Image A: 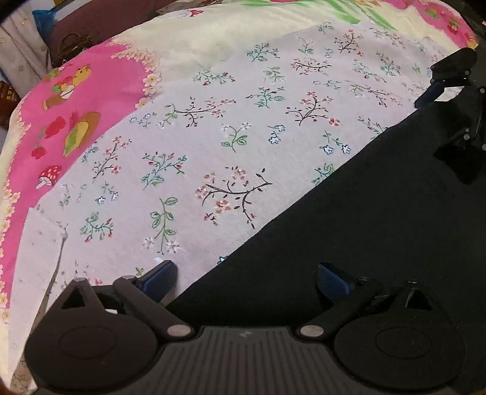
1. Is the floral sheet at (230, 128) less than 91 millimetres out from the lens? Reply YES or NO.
NO
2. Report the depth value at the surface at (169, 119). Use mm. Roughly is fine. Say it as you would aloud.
Two hundred one millimetres
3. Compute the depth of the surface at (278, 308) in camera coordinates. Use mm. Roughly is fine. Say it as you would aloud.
One hundred sixteen millimetres
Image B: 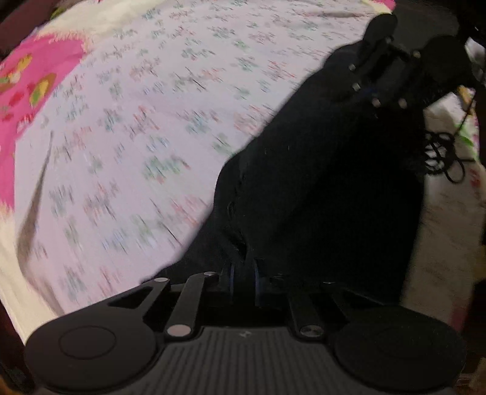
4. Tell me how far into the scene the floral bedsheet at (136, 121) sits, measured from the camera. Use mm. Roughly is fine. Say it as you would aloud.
Two hundred fifty-four millimetres
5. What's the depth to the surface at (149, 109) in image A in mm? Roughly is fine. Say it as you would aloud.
Two hundred fourteen millimetres
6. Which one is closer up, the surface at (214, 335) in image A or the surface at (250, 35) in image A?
The surface at (214, 335) in image A
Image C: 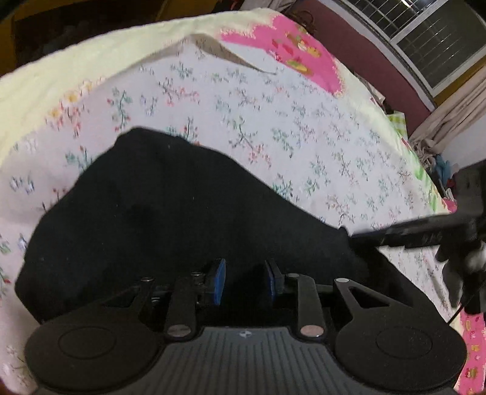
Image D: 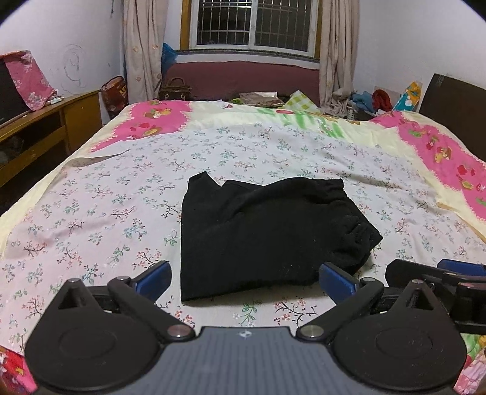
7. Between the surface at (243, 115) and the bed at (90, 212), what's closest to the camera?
The bed at (90, 212)
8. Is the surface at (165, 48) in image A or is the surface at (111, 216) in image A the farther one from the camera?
The surface at (165, 48) in image A
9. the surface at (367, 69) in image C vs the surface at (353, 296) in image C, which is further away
The surface at (367, 69) in image C
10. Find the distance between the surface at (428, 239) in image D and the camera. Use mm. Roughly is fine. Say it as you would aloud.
Four hundred millimetres
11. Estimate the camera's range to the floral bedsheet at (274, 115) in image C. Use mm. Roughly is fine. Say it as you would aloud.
Three hundred thirteen millimetres
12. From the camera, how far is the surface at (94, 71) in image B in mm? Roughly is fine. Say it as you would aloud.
Two hundred seventy-five millimetres
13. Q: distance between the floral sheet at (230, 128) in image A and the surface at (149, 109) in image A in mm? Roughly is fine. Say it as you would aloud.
One hundred two millimetres
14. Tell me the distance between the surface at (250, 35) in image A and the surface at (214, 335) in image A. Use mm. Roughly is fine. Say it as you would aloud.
Three hundred thirty-eight millimetres
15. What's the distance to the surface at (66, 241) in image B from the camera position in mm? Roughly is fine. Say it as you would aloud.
Two hundred five millimetres
